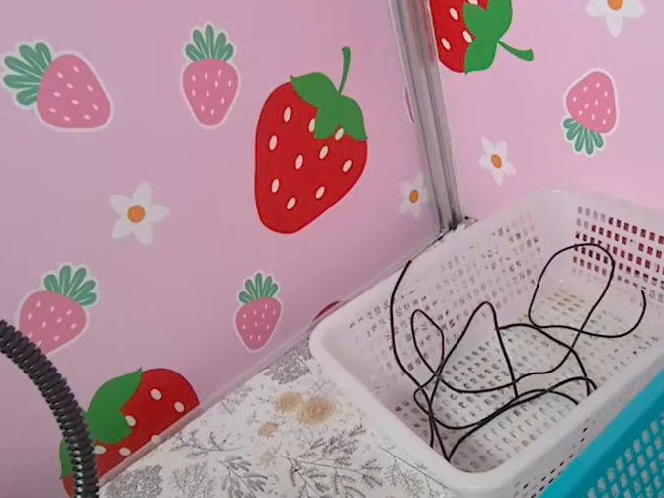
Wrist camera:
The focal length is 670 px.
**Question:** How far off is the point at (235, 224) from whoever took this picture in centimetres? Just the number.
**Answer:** 80.1

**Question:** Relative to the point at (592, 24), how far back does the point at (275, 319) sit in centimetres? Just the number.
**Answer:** 19.2

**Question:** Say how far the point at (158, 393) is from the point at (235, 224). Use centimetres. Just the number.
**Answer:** 20.6

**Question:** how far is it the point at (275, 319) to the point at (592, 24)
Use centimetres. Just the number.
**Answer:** 49.4

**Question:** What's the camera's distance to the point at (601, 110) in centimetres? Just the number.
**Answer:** 70.8

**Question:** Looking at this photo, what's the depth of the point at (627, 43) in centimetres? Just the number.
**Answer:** 65.3

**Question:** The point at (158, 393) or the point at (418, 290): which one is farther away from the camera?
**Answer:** point at (158, 393)

